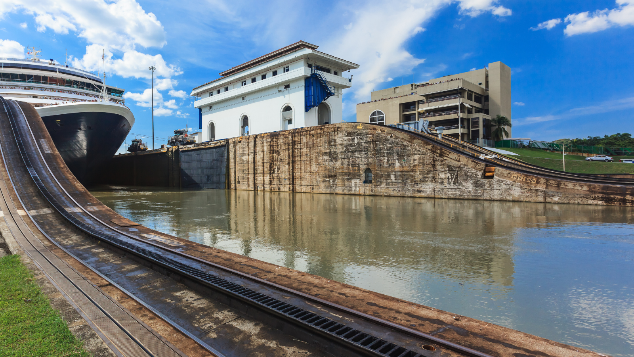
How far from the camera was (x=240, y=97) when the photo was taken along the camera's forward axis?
3494 centimetres

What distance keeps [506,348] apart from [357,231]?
22.6 ft

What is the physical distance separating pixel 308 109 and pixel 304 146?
5253 mm

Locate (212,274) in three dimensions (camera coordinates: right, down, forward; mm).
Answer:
(-1736, 1585, 5152)

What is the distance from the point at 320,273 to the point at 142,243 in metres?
4.51

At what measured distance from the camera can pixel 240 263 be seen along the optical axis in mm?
5910

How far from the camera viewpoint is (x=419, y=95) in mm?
48344

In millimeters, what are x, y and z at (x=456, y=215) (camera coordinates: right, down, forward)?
(5507, 1481, 12297)

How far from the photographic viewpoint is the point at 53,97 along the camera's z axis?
97.1 feet

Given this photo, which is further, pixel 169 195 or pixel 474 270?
pixel 169 195

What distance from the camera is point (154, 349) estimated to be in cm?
307

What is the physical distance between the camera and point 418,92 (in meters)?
48.1

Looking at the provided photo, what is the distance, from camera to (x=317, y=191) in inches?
931

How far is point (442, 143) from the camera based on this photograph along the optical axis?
19.3m

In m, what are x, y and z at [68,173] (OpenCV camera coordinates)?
(-12.22, -0.22, 15.30)

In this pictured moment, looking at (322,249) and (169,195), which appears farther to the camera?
(169,195)

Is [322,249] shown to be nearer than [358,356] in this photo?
No

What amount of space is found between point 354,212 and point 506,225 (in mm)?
5815

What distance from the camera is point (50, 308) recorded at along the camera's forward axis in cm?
384

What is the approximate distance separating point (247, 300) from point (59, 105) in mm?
27323

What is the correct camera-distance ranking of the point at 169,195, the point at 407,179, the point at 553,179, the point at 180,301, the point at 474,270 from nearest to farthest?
the point at 180,301 → the point at 474,270 → the point at 553,179 → the point at 407,179 → the point at 169,195

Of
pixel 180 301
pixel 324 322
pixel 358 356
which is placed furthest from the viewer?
pixel 180 301

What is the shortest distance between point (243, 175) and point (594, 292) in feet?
88.5
